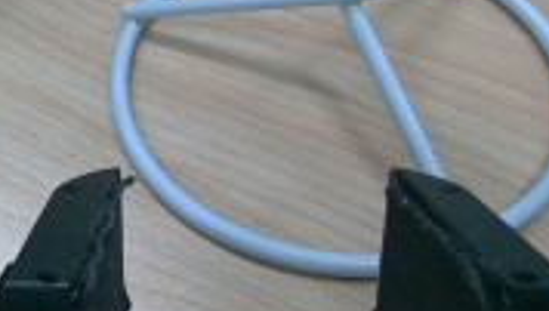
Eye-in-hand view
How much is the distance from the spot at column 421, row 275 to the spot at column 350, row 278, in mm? 74 mm
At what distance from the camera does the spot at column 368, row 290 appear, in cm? 16.2 cm
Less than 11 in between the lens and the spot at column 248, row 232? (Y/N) Y
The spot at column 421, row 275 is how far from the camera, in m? 0.091 m
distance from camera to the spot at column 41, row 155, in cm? 18.1 cm
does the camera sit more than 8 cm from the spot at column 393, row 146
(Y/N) Y
